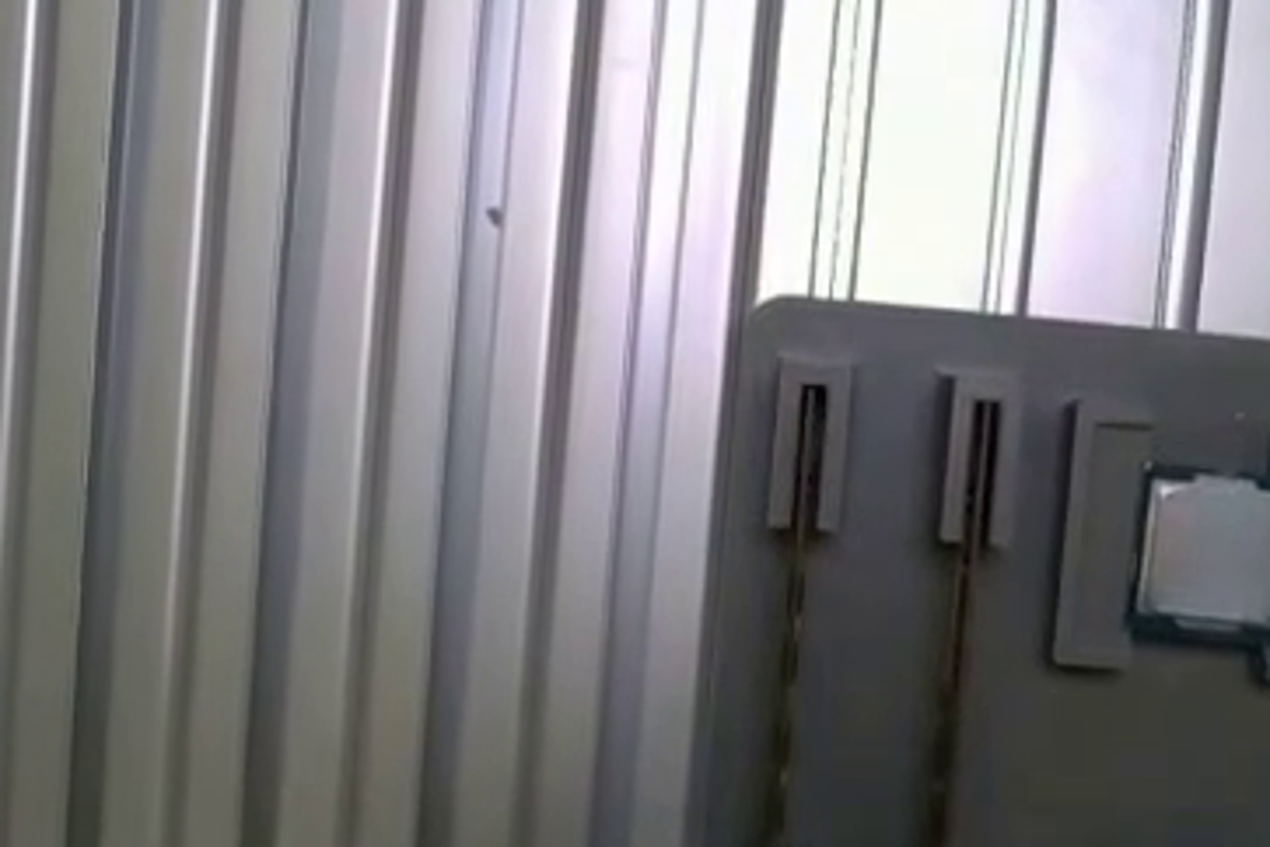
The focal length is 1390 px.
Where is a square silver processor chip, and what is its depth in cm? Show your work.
Position in the image: (1219, 530)
Opposite edges: (1206, 635), (1226, 476)
Size in the image = sqrt((1226 - 1206)^2 + (635 - 476)^2) = 160 px
Actual size ≈ 3.5 cm
Depth = focal length * actual size / size in the image = 1390 * 3.5 / 160 = 30.4 cm
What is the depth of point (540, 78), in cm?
30.7
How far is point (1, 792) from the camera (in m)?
0.31
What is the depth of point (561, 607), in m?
0.31
